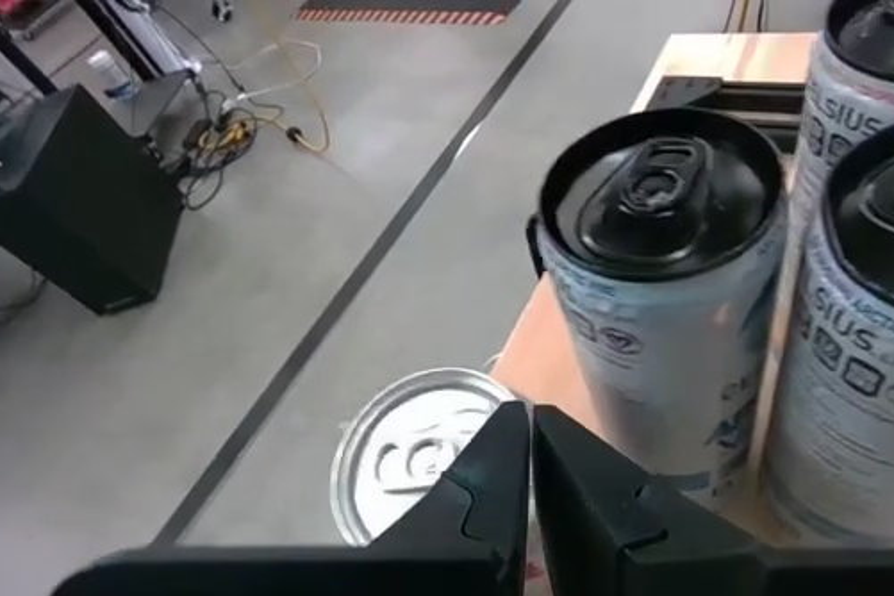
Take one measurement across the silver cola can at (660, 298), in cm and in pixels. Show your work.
Physical span ≈ 5.2 cm
Edges: (551, 281), (770, 317)
Span in pixels = √((770 - 551)² + (317 - 281)²) = 222 px
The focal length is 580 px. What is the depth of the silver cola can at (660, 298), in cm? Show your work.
Distance = focal length · physical span / span in pixels = 580 · 5.2 / 222 = 13.6 cm
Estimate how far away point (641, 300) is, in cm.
12.2
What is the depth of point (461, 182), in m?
1.954
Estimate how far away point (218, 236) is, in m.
2.195
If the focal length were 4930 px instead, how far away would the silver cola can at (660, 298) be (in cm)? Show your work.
Distance = focal length · physical span / span in pixels = 4930 · 5.2 / 222 = 115.5 cm
